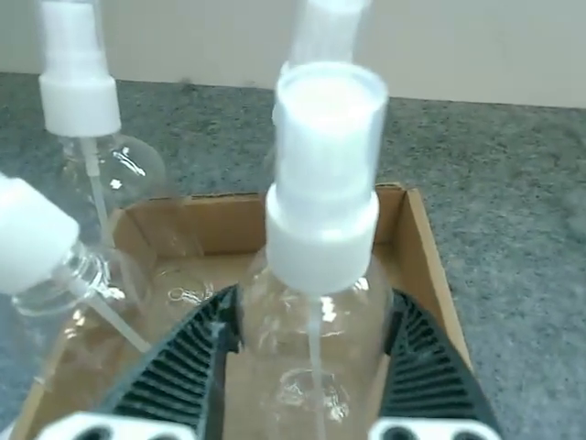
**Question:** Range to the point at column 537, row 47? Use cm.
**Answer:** 29.1 cm

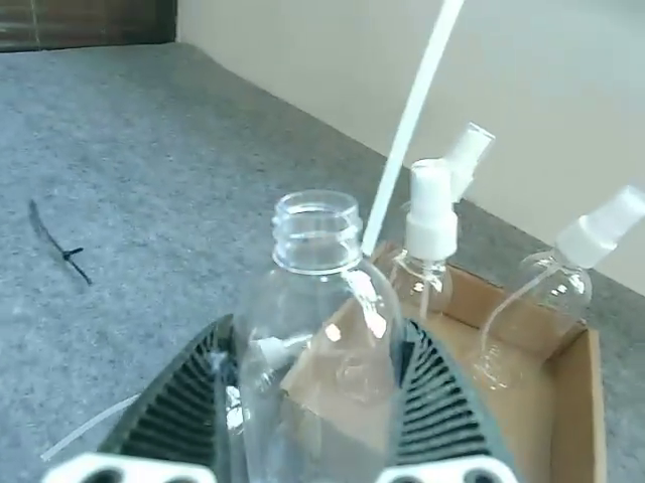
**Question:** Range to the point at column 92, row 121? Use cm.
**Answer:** 46.2 cm

